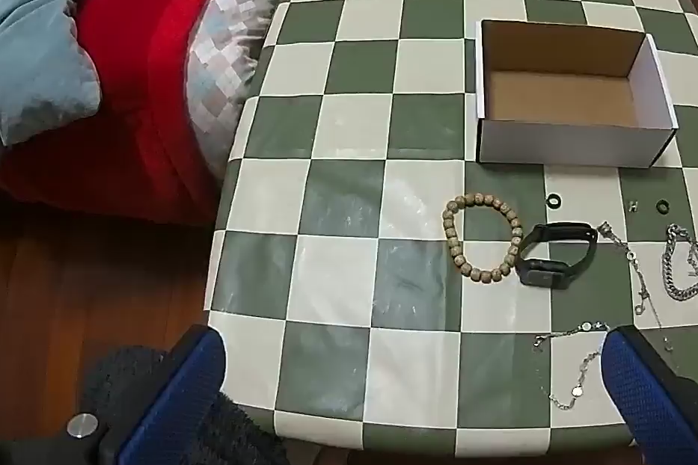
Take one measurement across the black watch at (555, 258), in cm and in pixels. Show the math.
Actual size ≈ 5.9 cm
Opposite edges: (551, 288), (560, 222)
Size in the image = √((560 − 551)² + (288 − 222)²) = 67 px
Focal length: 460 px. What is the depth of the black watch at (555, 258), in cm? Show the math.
Distance = focal length × actual size ÷ size in the image = 460 × 5.9 ÷ 67 = 40.5 cm
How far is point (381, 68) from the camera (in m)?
0.50
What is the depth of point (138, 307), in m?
0.85
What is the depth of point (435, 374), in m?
0.36
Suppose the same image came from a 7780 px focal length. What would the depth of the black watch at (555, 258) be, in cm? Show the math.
Distance = focal length × actual size ÷ size in the image = 7780 × 5.9 ÷ 67 = 685.1 cm
